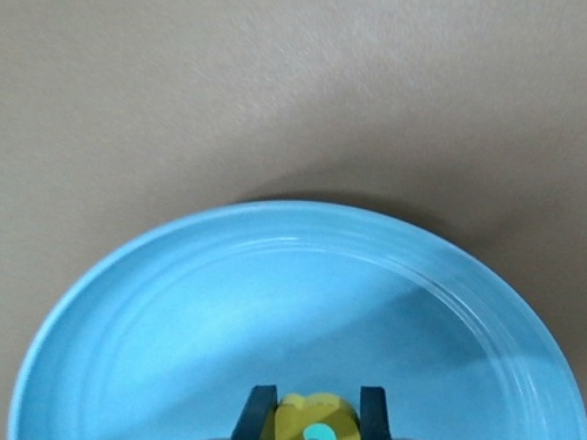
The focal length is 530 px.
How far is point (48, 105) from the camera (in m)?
0.180
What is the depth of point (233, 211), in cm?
15.6
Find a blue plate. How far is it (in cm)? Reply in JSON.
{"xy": [307, 299], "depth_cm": 18.2}
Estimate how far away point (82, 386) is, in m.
0.188
